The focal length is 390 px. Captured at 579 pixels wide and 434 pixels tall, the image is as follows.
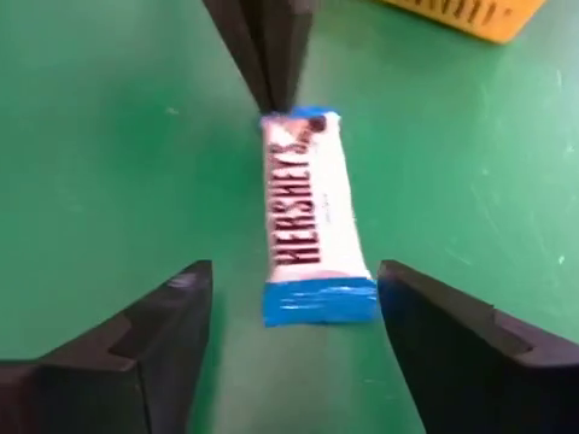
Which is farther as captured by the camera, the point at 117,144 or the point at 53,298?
the point at 117,144

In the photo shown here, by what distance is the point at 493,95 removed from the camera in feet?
0.625

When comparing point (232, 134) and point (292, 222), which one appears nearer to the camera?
point (292, 222)

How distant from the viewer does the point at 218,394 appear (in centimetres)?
10.7

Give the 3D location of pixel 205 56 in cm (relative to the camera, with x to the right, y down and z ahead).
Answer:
(-4.3, -8.2, 19.5)

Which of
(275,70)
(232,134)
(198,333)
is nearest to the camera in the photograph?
(198,333)

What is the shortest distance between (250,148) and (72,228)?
0.074 m

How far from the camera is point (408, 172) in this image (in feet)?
0.521

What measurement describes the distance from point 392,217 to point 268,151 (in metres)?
0.052

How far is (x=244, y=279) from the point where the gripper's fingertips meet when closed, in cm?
2.7

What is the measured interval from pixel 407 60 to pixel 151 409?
0.199m

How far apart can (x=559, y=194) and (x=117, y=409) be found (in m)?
0.173

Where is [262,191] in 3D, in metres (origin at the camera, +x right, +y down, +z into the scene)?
(-0.011, -0.010, 0.148)

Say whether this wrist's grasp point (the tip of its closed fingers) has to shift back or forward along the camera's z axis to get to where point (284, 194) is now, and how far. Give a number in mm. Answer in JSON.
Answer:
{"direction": "forward", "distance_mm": 25}

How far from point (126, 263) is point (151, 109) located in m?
0.077

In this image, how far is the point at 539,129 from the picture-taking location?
179mm

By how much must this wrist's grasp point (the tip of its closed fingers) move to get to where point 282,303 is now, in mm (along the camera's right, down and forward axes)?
(-7, 8, 9)

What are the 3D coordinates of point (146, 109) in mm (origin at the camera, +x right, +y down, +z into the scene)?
(-64, -48, 169)

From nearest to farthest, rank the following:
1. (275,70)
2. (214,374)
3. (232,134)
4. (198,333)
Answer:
(198,333) < (214,374) < (275,70) < (232,134)

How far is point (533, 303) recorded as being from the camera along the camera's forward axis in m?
0.131

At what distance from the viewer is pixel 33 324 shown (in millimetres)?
113

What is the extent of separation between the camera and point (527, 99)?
191mm

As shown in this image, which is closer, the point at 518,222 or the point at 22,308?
the point at 22,308

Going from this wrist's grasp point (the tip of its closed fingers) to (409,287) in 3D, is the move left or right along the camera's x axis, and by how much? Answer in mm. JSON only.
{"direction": "right", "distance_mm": 22}

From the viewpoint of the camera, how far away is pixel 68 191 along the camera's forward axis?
0.142 metres

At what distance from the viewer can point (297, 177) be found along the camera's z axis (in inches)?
5.46

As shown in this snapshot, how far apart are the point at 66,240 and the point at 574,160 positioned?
0.672 feet
